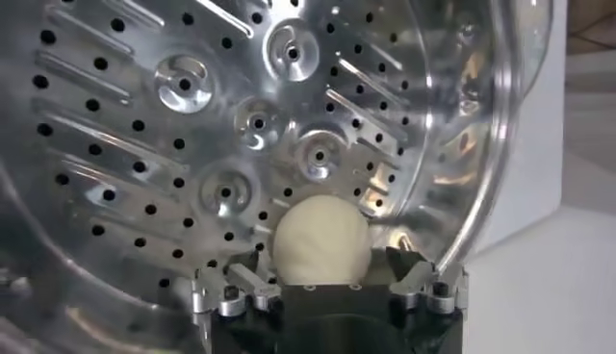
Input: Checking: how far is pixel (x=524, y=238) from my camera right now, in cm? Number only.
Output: 54.9
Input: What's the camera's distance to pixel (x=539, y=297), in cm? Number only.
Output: 43.3
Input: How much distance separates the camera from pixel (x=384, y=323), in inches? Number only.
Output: 5.2
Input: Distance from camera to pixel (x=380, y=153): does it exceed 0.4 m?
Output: no
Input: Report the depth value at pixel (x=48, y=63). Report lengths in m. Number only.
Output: 0.164
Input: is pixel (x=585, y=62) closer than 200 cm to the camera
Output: yes
